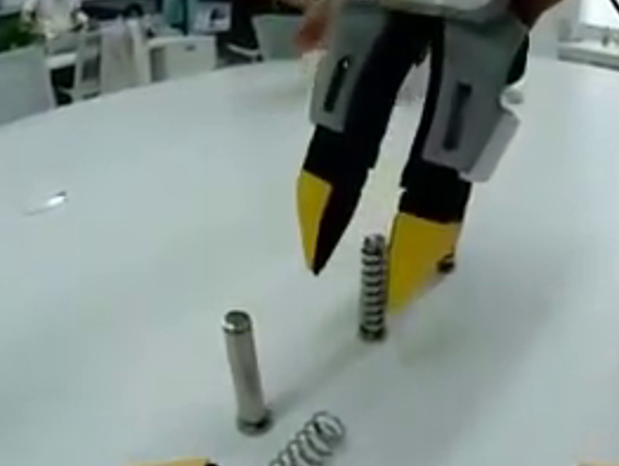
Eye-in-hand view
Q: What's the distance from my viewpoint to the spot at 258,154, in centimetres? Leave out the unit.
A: 58.5
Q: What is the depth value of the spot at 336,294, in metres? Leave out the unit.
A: 0.308
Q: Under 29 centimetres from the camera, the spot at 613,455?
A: yes
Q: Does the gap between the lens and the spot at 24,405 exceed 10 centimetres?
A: yes
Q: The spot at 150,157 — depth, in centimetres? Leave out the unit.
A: 59.8
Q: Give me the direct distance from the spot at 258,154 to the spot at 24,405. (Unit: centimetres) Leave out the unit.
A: 41.5
